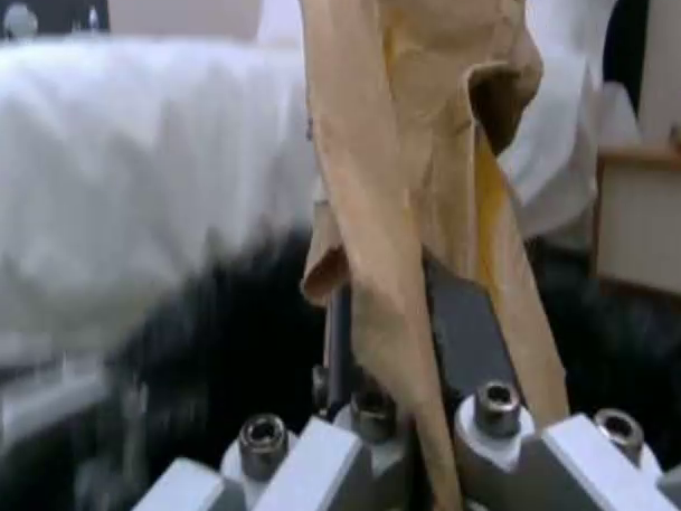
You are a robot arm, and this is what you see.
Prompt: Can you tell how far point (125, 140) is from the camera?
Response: 0.491 m

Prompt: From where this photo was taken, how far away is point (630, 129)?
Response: 1.181 m

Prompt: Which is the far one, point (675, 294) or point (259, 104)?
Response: point (675, 294)

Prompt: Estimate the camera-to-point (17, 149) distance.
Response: 0.440 m

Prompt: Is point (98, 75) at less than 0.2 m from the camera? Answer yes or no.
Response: no

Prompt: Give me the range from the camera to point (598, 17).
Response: 1.115 m

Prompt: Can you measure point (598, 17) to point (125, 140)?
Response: 1.000 m

